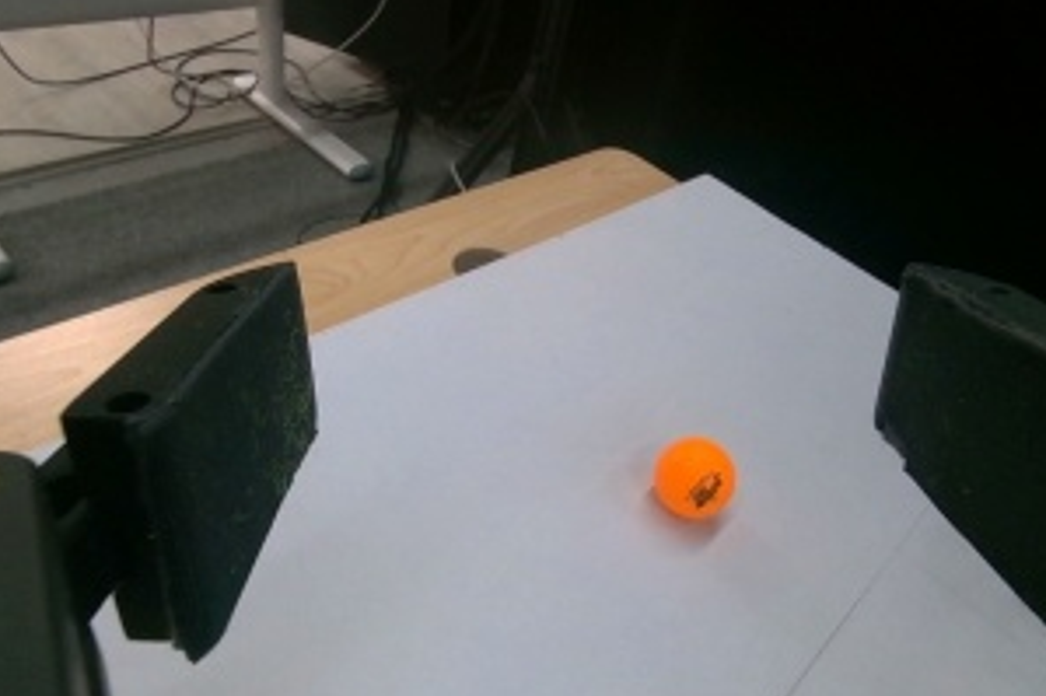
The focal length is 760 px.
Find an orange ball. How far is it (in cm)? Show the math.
Location: (694, 473)
Opposite edges: (655, 479), (736, 479)
Apparent span = 736 − 655 = 81 px
Actual span ≈ 3.8 cm
Distance from the camera = focal length × actual span / apparent span = 760 × 3.8 / 81 = 35.7 cm
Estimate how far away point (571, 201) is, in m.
0.647
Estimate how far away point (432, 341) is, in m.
0.446
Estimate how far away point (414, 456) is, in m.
0.380
